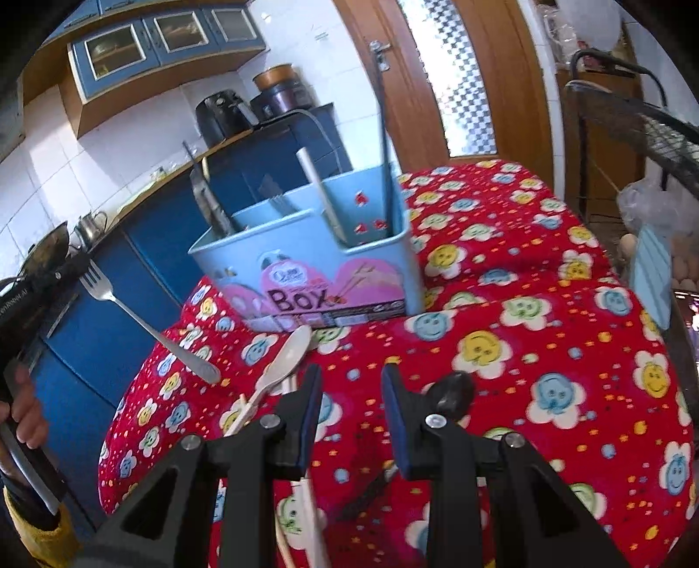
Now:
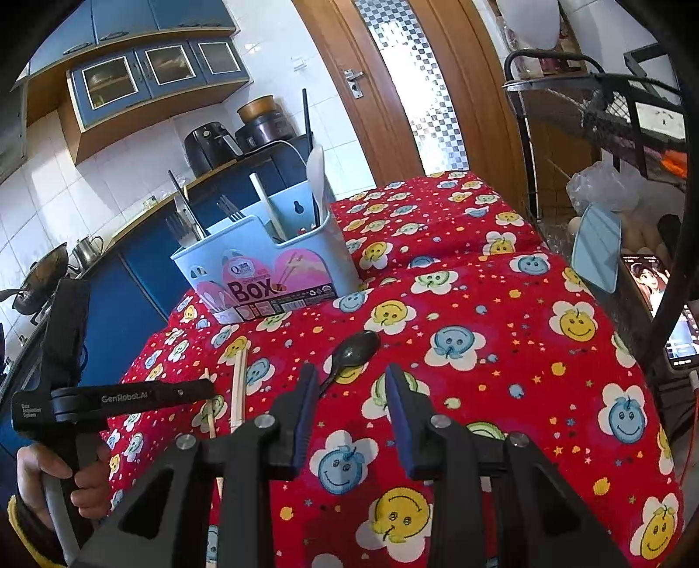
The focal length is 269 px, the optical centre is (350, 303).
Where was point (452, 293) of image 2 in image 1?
[547, 330]
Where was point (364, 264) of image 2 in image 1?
[431, 271]
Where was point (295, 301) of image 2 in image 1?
[355, 315]
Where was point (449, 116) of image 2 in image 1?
[479, 96]
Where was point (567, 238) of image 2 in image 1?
[619, 255]
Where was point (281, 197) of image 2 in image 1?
[338, 187]
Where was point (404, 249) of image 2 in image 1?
[479, 259]
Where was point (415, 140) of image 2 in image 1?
[442, 118]
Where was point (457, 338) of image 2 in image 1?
[559, 390]
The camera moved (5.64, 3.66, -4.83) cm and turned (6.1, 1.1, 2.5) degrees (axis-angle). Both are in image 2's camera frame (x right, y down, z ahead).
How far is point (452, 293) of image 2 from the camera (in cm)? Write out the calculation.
Match in image 1: (547, 330)
Lens distortion: too large to triangulate
Estimated depth: about 19.8 cm
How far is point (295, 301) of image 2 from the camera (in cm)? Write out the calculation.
Match in image 1: (355, 315)
Lens distortion: small
Without the rotation = (355, 315) rotated by (-6.1, -1.1, -2.5) degrees = (351, 344)
Parallax in x = 351 - 295 = 56 px
Pixels from centre = 351 - 350 = 1 px
Depth = (focal length * move right - pixels from centre * move ahead) / parallax = (269 * 5.64 - 1 * (-4.83)) / 56 = (1517.16 - (-4.83)) / 56 = 1521.99 / 56 = 27.2 cm
